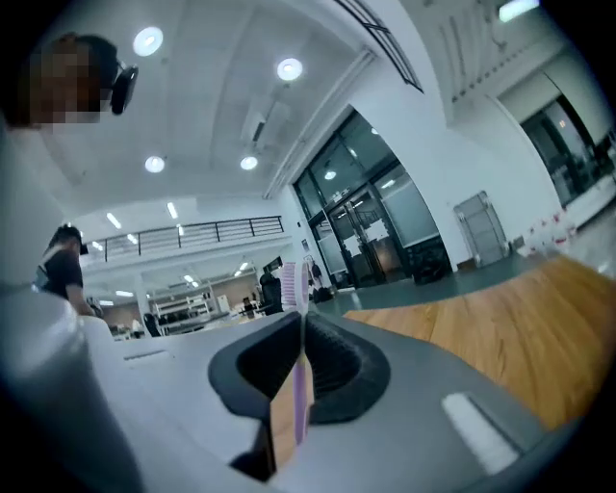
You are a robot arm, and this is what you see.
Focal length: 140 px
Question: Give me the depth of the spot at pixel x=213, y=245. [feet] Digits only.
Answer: 11.6

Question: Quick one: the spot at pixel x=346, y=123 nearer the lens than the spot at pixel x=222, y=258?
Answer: Yep

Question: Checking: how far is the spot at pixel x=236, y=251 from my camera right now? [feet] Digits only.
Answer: 13.0

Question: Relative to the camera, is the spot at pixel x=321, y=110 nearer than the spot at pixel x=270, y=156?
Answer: Yep

